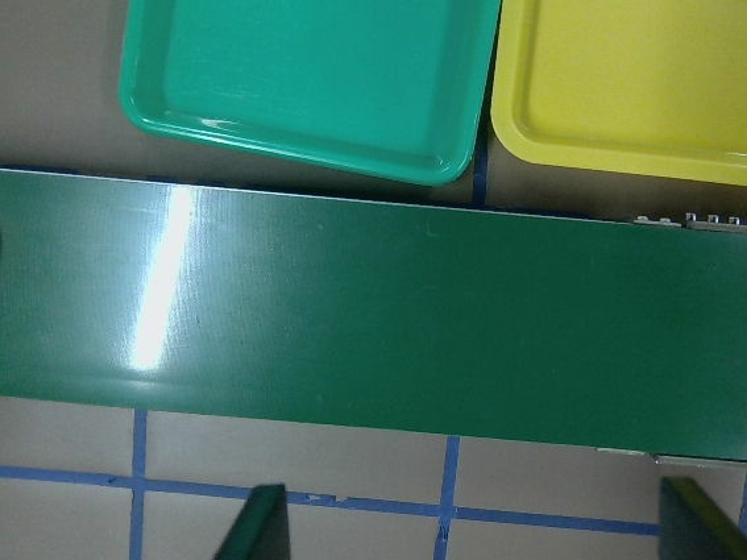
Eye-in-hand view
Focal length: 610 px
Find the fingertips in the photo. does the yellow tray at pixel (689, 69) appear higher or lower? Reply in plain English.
The yellow tray at pixel (689, 69) is higher in the photo.
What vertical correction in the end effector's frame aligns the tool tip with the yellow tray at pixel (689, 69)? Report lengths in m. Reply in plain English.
The up/down offset of the yellow tray at pixel (689, 69) from the tool axis, in the end effector's frame, is 0.173 m up.
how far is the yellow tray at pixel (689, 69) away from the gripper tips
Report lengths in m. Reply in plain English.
The yellow tray is located 0.392 m from the end effector's fingertips.
